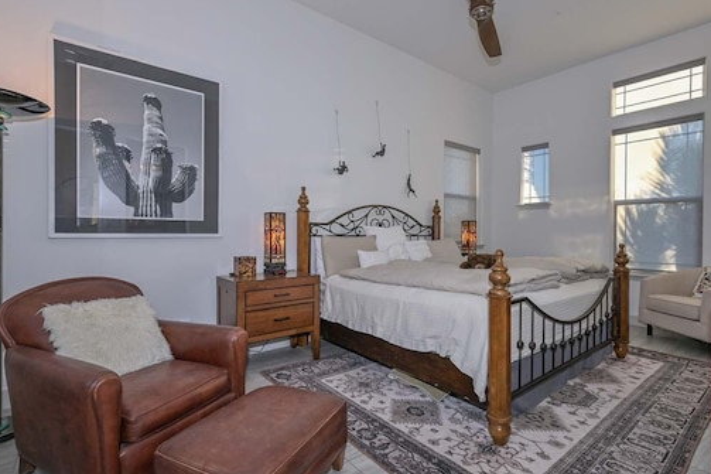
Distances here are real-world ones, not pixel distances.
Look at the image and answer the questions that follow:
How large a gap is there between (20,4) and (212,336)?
2.49 m

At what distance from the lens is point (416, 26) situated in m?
4.10

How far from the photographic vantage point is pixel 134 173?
2993 mm

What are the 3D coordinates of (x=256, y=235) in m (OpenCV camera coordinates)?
(-0.91, -0.02, 3.61)

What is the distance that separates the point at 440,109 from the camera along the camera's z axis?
518cm

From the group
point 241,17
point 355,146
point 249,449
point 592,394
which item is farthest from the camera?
point 355,146

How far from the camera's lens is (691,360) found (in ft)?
10.0

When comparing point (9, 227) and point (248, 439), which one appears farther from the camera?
point (9, 227)

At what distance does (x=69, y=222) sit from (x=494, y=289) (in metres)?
2.82

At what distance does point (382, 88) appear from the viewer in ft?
14.9

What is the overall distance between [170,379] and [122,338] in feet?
1.28

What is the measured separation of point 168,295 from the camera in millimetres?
3157

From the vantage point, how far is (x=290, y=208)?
3.83 meters

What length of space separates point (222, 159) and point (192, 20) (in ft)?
3.77

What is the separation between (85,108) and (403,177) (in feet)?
10.5

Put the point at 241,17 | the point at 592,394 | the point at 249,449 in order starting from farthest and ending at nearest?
the point at 241,17, the point at 592,394, the point at 249,449

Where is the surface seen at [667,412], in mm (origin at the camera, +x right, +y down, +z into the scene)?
(1989, 1113, 2223)

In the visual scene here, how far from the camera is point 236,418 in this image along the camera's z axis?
1579 millimetres

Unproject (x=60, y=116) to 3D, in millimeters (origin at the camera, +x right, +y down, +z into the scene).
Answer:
(-1970, -812, 2702)

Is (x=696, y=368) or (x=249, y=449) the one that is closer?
(x=249, y=449)

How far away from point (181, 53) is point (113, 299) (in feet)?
6.87

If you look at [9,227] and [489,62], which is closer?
[9,227]

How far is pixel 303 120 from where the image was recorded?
3892 mm
